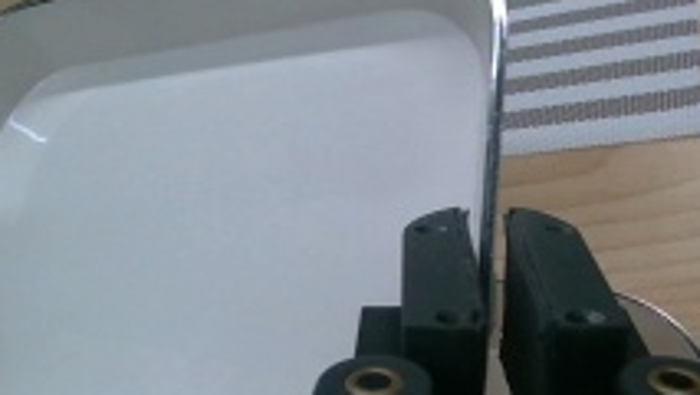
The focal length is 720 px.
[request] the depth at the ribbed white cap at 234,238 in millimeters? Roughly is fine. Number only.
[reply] ribbed white cap not found
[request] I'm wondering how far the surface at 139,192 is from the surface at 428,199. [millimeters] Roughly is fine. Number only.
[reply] 79
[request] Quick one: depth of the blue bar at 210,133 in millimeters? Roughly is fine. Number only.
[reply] no blue bar visible
